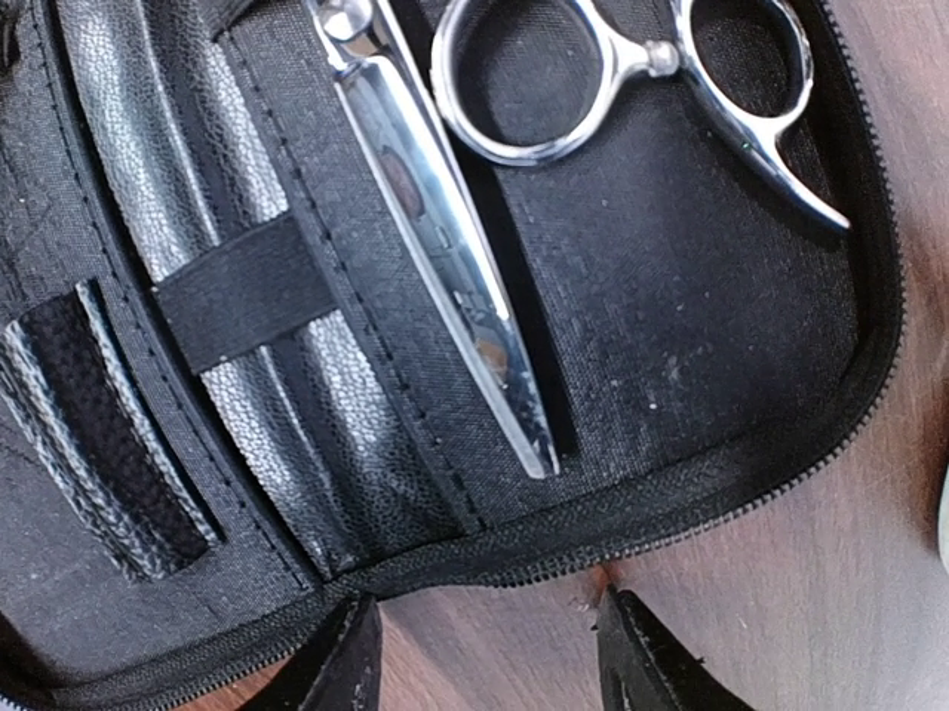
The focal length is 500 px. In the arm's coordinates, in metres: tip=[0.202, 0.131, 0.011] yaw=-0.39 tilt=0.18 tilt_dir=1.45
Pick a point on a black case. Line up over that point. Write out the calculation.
Black case: at (199, 504)
Spot straight below the gripper: (491, 599)
Error right in the image ≈ -0.051 m
Error up in the image ≈ 0.031 m
Image right, in the arm's axes = (cos(yaw), sin(yaw)) = (cos(-0.39), sin(-0.39)) = (0.925, -0.380)
Image up, in the arm's axes = (-sin(yaw), cos(yaw)) = (0.380, 0.925)
Move = error right × image right + error up × image up = -0.051 × (0.925, -0.380) + 0.031 × (0.380, 0.925) = (-0.035, 0.048) m
Target = tip + move = (0.202, 0.131) + (-0.035, 0.048) = (0.167, 0.179) m
Length of the move = √((-0.035)² + 0.048²) = 0.059 m
Lined up before the move (within 0.02 m)? 0.059 ≥ 0.02, so no
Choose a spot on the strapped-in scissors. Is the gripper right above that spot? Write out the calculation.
Strapped-in scissors: at (752, 134)
Spot straight below the gripper: (491, 599)
Error right in the image ≈ 0.039 m
Error up in the image ≈ 0.090 m
Image right, in the arm's axes = (cos(yaw), sin(yaw)) = (cos(-0.39), sin(-0.39)) = (0.925, -0.380)
Image up, in the arm's axes = (-sin(yaw), cos(yaw)) = (0.380, 0.925)
Move = error right × image right + error up × image up = 0.039 × (0.925, -0.380) + 0.090 × (0.380, 0.925) = (0.070, 0.068) m
Target = tip + move = (0.202, 0.131) + (0.070, 0.068) = (0.272, 0.199) m
Length of the move = √(0.070² + 0.068²) = 0.098 m
Lined up (within 0.02 m)? 0.098 ≥ 0.02, so no
